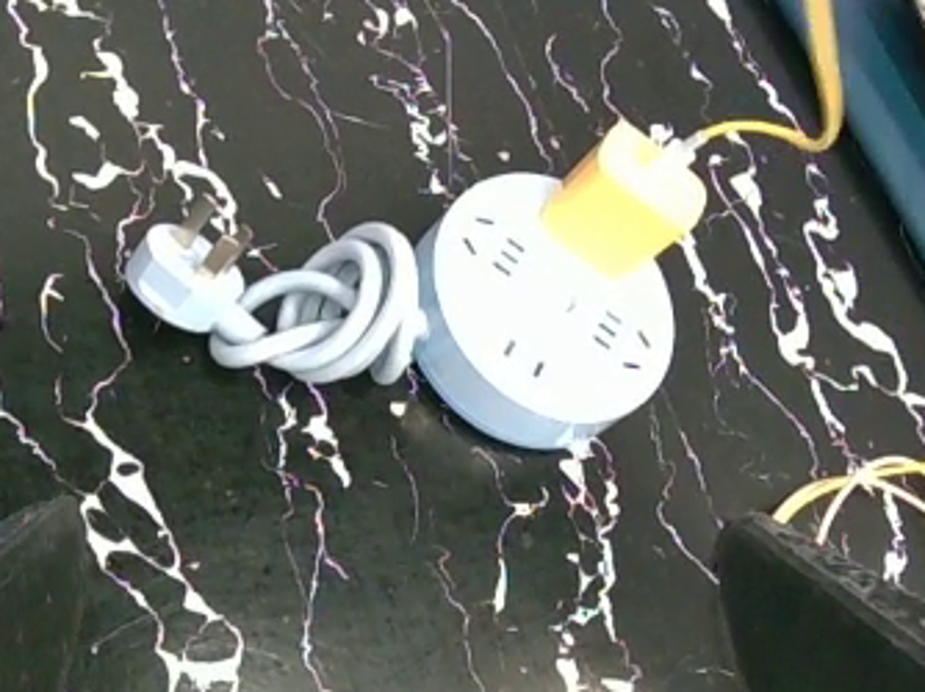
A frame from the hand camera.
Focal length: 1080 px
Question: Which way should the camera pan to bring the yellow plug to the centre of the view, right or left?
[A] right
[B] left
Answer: A

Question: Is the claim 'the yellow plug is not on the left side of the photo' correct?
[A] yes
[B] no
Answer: A

